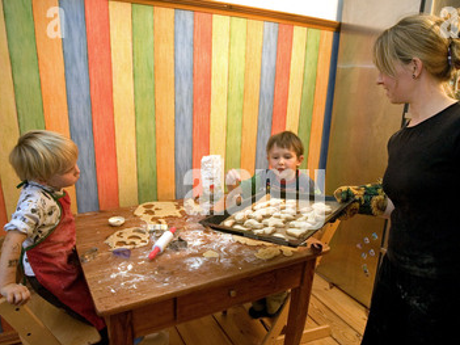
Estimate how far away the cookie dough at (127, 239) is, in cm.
145.5
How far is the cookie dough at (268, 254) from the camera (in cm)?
138.5
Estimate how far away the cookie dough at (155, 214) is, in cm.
178.7
